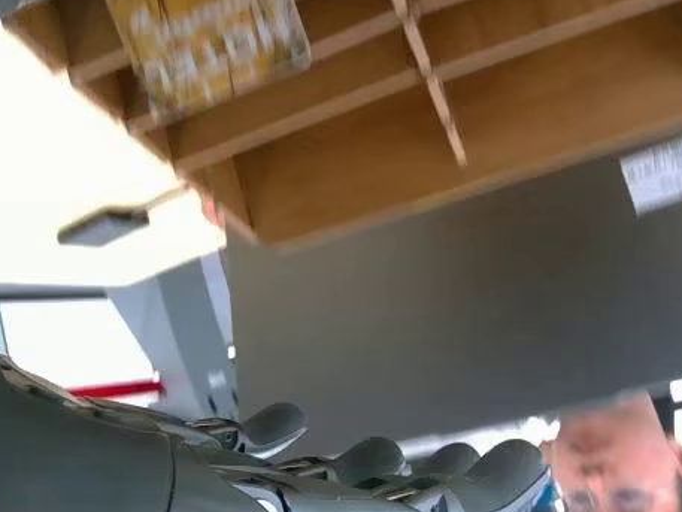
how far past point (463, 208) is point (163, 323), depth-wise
131 centimetres
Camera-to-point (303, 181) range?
30 centimetres
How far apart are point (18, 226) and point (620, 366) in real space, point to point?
51 centimetres
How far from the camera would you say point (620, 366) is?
33 centimetres
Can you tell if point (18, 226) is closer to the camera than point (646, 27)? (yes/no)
No
